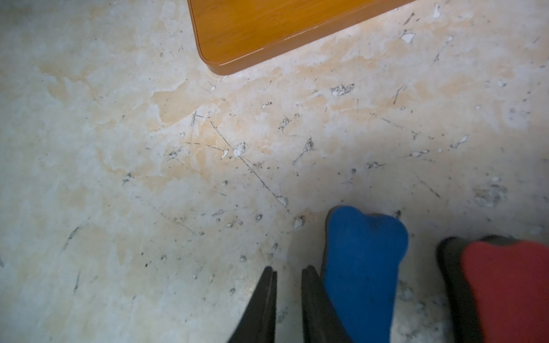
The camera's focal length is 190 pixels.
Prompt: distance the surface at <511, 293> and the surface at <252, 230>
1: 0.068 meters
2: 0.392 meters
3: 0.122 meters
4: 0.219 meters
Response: 3

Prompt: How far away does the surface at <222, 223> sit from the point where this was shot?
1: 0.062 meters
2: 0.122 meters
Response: 2

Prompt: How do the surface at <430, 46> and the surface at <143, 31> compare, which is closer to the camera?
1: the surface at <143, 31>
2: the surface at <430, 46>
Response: 2

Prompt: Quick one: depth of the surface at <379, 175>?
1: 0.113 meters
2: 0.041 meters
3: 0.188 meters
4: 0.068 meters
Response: 1

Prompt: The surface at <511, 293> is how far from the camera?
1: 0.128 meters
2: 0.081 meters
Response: 2

